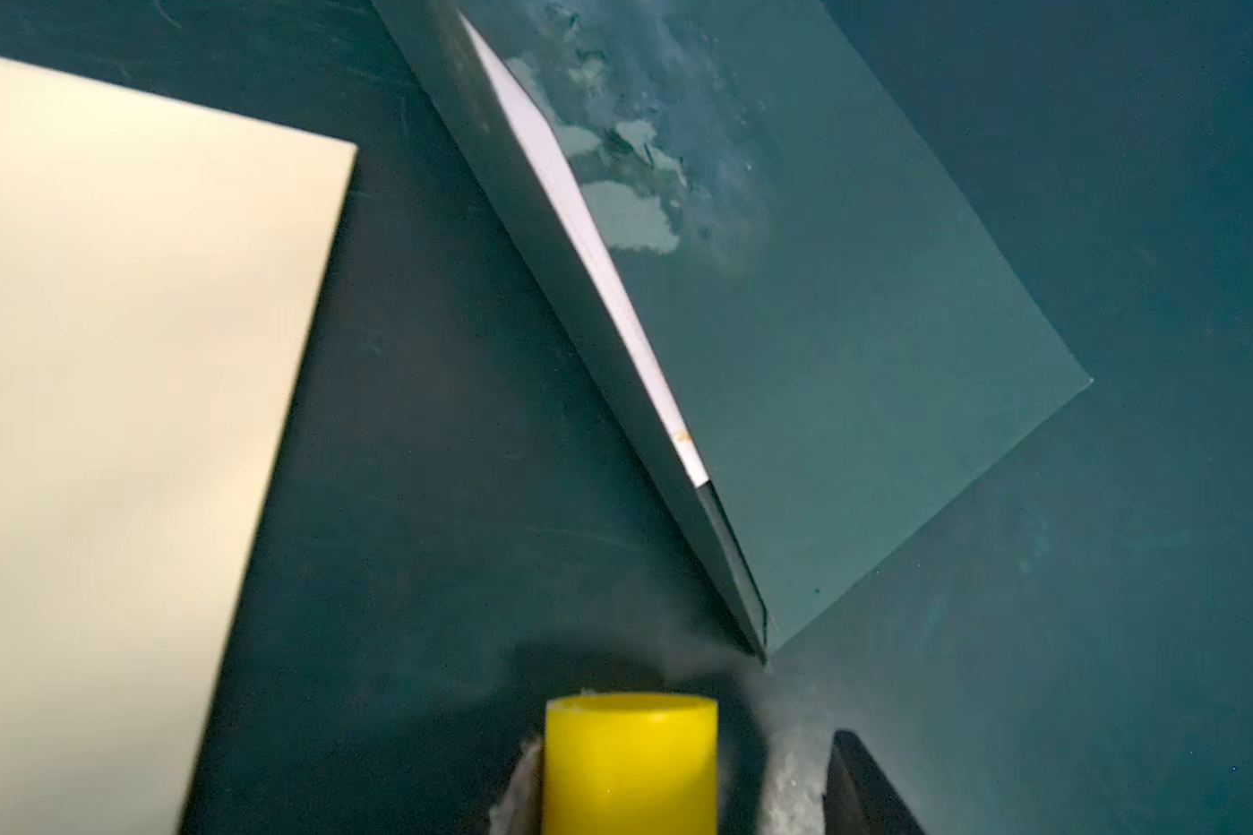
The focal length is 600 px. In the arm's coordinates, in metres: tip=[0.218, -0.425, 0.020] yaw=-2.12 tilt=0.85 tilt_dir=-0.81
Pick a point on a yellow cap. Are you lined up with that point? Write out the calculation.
Yellow cap: pixel (630, 787)
Where the gripper would land if lowered vertically: (689, 733)
Offset right in the picture: about -0.011 m
Offset up in the picture: about -0.005 m
Picture right, in the arm's axes = (cos(yaw), sin(yaw)) = (cos(-2.12), sin(-2.12)) = (-0.522, -0.853)
Picture up, in the arm's axes = (-sin(yaw), cos(yaw)) = (0.853, -0.522)
Move = offset right * picture right + offset up * picture up = -0.011 * (-0.522, -0.853) + (-0.005) * (0.853, -0.522) = (0.001, 0.012) m
Goal = tip + move = (0.218, -0.425) + (0.001, 0.012) = (0.219, -0.413) m
Distance to move = sqrt(0.001^2 + 0.012^2) = 0.012 m
Lined up (within 0.02 m)? 0.012 < 0.02, so yes
